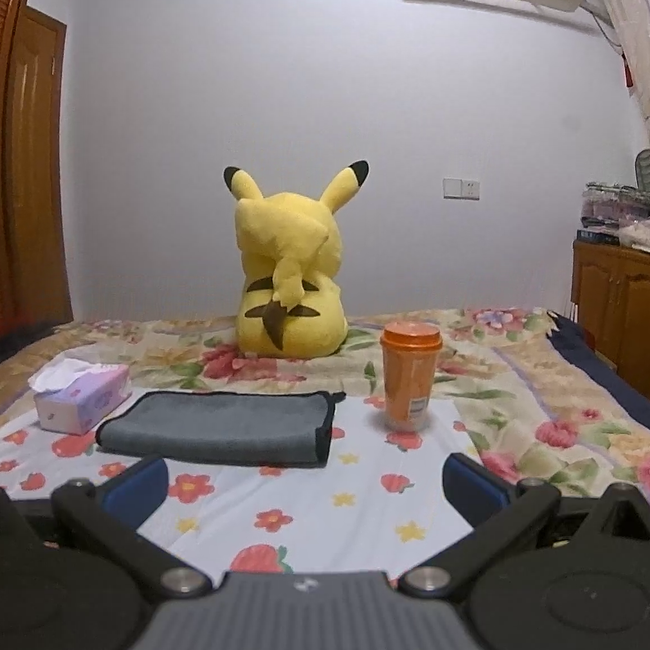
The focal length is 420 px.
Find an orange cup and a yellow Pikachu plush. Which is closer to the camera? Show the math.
Orange cup: pixel (413, 347), depth ≈ 49.5 cm
Yellow Pikachu plush: pixel (288, 235), depth ≈ 78.4 cm
Depths: 49.5 < 78.4
Answer: orange cup
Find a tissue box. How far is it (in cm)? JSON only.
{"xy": [75, 408], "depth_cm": 51.1}
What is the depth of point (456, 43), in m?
1.41
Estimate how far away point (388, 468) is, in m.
0.46
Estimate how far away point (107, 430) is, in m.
0.49
